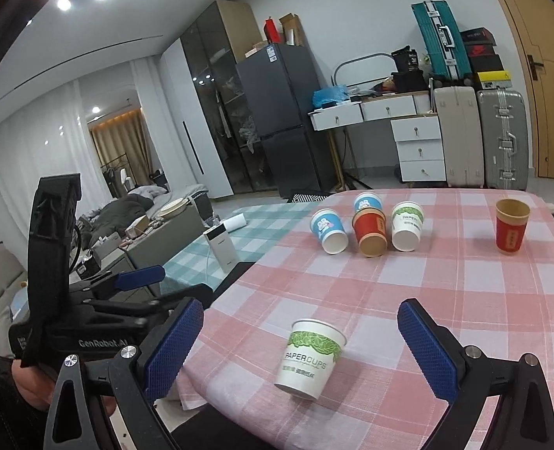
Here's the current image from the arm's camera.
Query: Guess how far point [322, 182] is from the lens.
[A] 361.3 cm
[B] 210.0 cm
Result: [B]
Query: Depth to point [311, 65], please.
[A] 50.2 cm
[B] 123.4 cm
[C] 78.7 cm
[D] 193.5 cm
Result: [D]
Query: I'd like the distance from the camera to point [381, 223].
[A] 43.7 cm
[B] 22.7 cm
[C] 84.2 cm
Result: [A]
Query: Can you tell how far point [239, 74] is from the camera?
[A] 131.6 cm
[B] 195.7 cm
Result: [B]
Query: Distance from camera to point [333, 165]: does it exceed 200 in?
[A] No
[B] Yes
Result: [A]
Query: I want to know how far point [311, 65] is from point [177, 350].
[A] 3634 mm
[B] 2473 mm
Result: [B]
